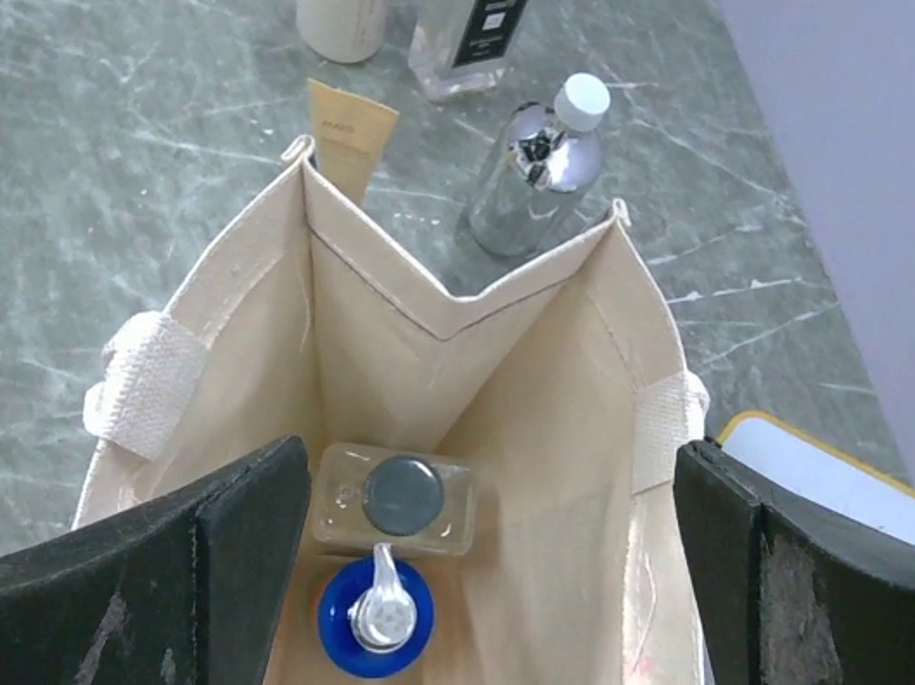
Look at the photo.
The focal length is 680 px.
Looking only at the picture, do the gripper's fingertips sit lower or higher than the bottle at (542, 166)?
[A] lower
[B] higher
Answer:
A
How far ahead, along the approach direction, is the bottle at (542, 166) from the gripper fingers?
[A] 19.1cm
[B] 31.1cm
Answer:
B
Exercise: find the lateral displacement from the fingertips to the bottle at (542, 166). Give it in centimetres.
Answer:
1.8cm to the right
